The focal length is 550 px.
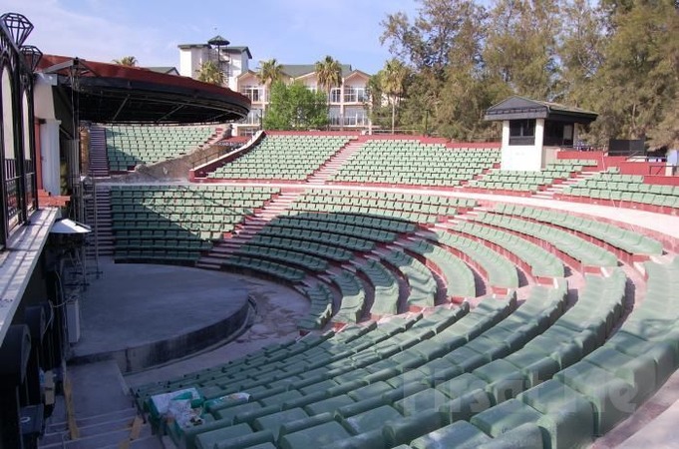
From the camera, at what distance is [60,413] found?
850 centimetres

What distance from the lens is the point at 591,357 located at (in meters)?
4.71

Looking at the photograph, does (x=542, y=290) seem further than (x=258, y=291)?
No

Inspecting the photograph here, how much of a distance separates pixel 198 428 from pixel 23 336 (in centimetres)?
225

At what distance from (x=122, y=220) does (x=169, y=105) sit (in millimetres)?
8458

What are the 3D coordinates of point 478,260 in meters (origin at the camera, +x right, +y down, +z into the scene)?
(3.49, 0.92, 13.84)

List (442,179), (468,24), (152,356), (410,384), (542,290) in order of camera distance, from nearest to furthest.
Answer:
(410,384) → (542,290) → (152,356) → (442,179) → (468,24)

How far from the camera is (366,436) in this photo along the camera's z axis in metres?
3.90

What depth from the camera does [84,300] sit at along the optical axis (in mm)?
14430

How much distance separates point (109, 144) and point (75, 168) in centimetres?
2296

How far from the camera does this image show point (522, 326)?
6988 millimetres

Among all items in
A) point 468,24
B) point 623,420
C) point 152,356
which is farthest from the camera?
point 468,24

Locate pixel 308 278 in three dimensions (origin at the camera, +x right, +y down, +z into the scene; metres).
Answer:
(-1.01, 1.78, 18.00)

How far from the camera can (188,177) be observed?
3203 centimetres

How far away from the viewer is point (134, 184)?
29.5 meters

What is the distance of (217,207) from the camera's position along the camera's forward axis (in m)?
24.3

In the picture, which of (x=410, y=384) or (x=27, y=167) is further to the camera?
(x=27, y=167)

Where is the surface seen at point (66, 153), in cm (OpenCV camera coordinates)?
(-775, -202, 1560)

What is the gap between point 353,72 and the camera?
2817 inches

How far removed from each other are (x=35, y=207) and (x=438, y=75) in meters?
45.7

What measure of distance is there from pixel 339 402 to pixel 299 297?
11.4m

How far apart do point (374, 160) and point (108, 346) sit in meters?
22.1

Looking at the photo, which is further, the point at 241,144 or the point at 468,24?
the point at 468,24
